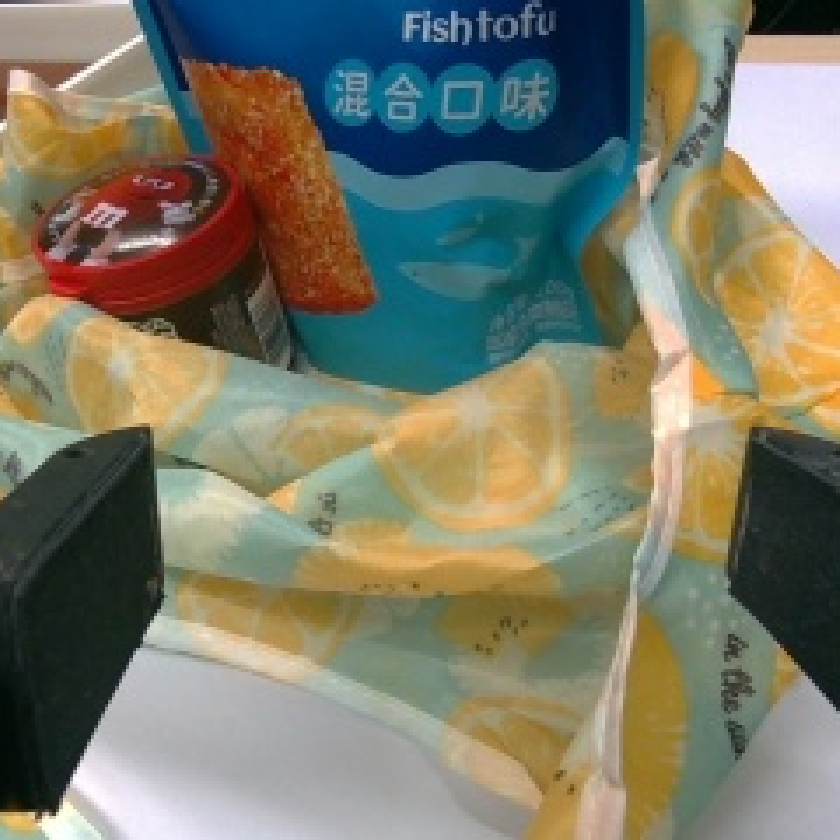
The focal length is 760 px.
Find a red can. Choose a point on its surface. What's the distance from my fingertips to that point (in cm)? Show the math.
Where the fingertips would meet: pixel (436, 464), depth ≈ 11.2 cm
Red can: pixel (148, 250), depth ≈ 20.7 cm
Forward = object depth - fingertip depth = 20.7 - 11.2 = 9.5 cm
Right of the fingertips ≈ -7.1 cm
Down from the fingertips ≈ -5.3 cm
Straight-line distance = √(forward² + right² + down²) = √(9.5² + (-7.1)² + (-5.3)²) = 13.0 cm
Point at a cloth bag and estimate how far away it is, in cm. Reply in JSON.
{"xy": [446, 551], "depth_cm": 14.5}
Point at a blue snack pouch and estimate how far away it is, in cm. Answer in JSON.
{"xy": [421, 131], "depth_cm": 19.0}
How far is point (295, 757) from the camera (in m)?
0.179
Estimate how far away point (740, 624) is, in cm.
13.8
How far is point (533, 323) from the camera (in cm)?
23.1
